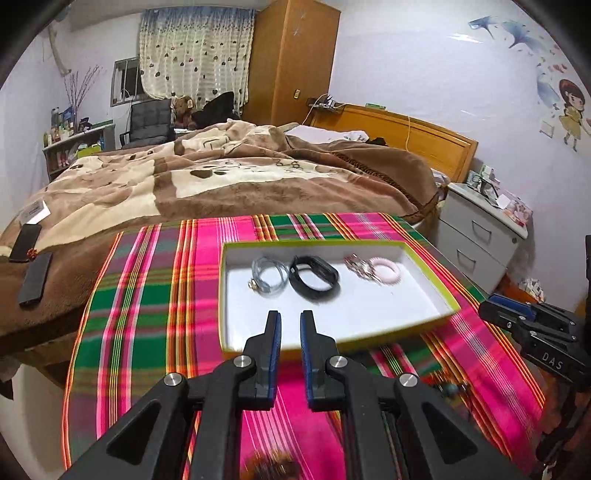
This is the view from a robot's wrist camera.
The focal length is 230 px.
**From this vantage point, how far off is the spot at pixel column 147, row 217?
a: 0.152 metres
b: 0.268 metres
c: 0.471 metres
d: 0.087 metres**
c: 0.471 metres

**From this vantage point, how far off is the spot at pixel column 308, row 236?
a: 0.373 metres
b: 0.223 metres**
a: 0.373 metres

**From this vantage point, how far off is the spot at pixel column 437, row 163?
a: 0.504 metres
b: 0.726 metres
c: 0.350 metres
d: 1.046 metres**
d: 1.046 metres

**From this vantage point, how far off is the spot at pixel column 316, row 224?
a: 0.200 metres
b: 0.286 metres
c: 0.409 metres
d: 0.140 metres**
c: 0.409 metres

**From this vantage point, how far off is the spot at pixel column 213, row 91?
a: 1.900 metres
b: 5.988 metres
c: 3.373 metres
d: 1.070 metres**
a: 1.900 metres

